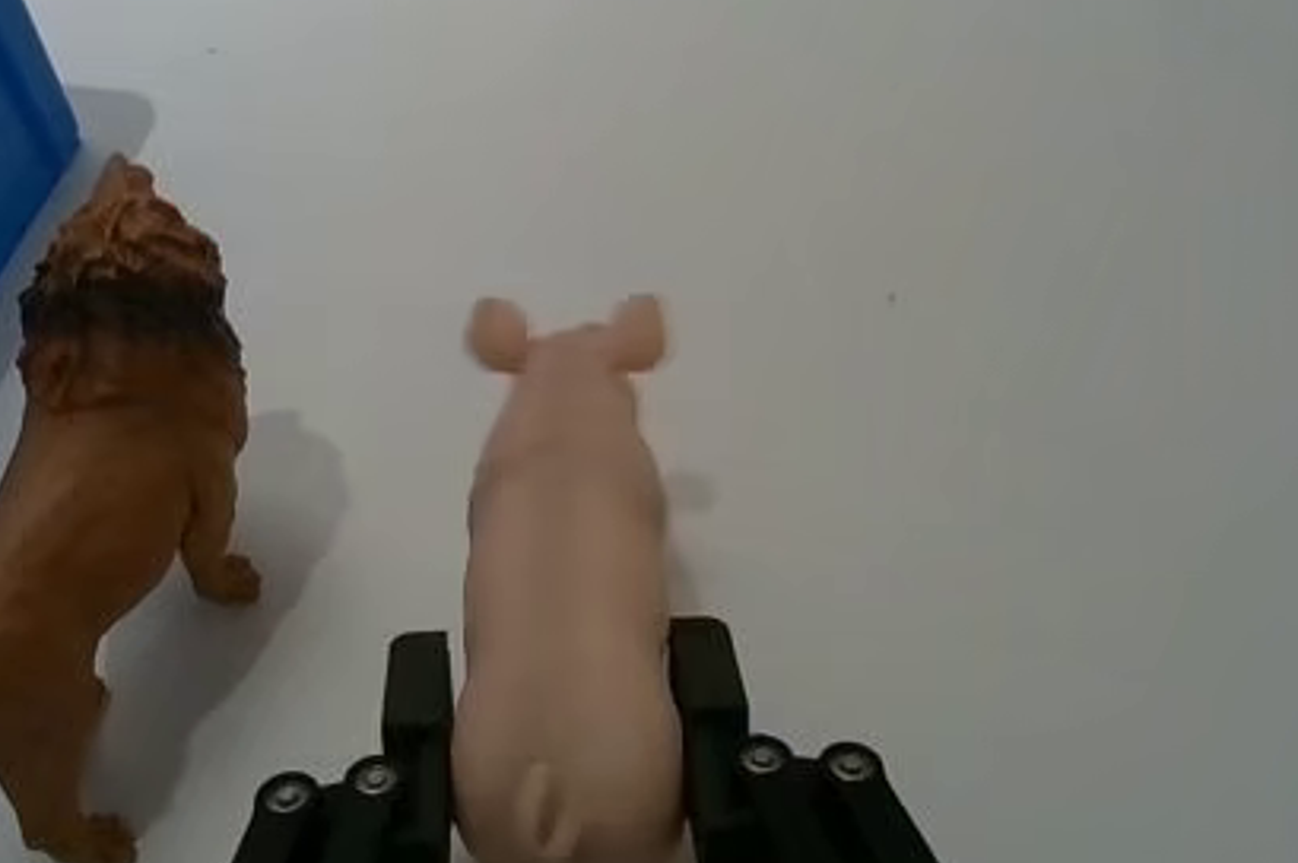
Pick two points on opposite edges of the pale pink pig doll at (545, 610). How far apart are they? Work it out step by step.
Physical span ~ 2.7 cm
Edge pixels: (463, 613), (669, 607)
Span in the image = sqrt((669 - 463)**2 + (613 - 607)**2) = 206 px
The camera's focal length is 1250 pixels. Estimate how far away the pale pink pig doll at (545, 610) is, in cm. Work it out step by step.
Depth = focal length * physical span / span in the image = 1250 * 2.7 / 206 = 16.4 cm
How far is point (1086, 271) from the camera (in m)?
0.247
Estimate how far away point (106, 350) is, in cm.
18.2
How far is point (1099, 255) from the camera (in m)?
0.250
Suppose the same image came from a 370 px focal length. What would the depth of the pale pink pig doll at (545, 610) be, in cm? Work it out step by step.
Depth = focal length * physical span / span in the image = 370 * 2.7 / 206 = 4.8 cm
